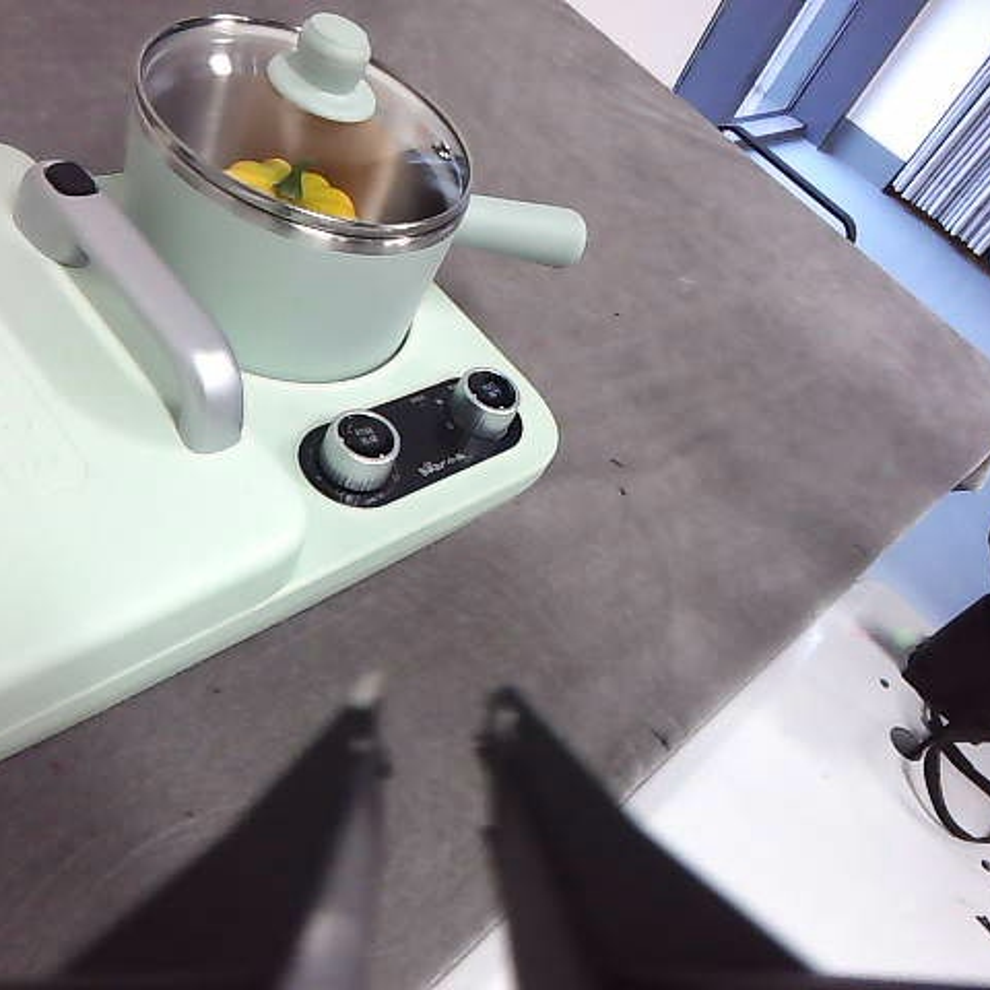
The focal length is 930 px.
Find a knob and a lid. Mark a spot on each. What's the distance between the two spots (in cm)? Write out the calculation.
Knob: at (359, 448), depth ~ 41.1 cm
Lid: at (349, 155), depth ~ 41.8 cm
Difference across the image ~ 13.1 cm
Depth difference = 41.8 - 41.1 = 0.7 cm
Distance = sqrt(difference across the image**2 + depth difference**2) = sqrt(13.1**2 + 0.7**2) = 13.1 cm
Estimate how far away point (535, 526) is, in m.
0.526
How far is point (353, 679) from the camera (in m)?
0.424
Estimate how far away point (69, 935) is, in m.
0.322
